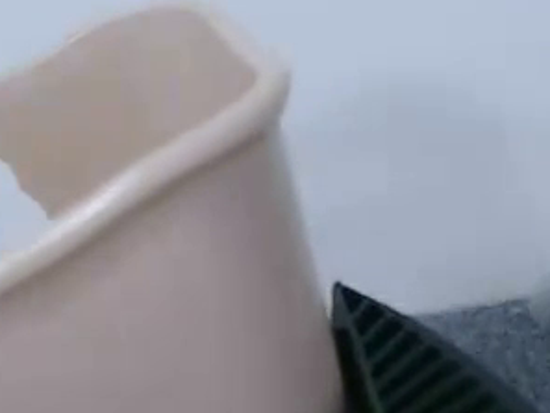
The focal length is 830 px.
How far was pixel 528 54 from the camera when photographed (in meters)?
0.261

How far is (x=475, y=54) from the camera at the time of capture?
26.5cm

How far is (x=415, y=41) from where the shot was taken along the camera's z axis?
0.874 feet

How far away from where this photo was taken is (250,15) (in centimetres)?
27.0

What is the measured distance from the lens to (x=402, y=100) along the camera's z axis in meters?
0.277
